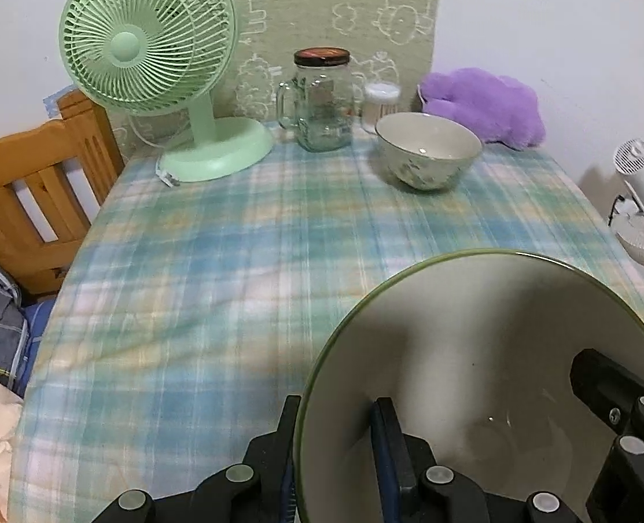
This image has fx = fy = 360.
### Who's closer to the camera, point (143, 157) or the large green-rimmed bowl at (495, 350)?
Looks like the large green-rimmed bowl at (495, 350).

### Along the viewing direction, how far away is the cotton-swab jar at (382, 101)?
48.5 cm or so.

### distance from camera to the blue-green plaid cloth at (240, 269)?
Roughly 33.3 cm.

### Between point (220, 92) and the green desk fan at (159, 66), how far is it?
It's about 24.7 cm.

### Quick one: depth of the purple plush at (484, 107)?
The purple plush at (484, 107) sits about 48.4 cm away.

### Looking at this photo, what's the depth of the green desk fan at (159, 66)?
I'd say 30.0 cm.

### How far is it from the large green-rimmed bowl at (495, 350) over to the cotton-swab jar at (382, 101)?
Estimated: 45.1 cm.

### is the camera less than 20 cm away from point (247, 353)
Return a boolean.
false

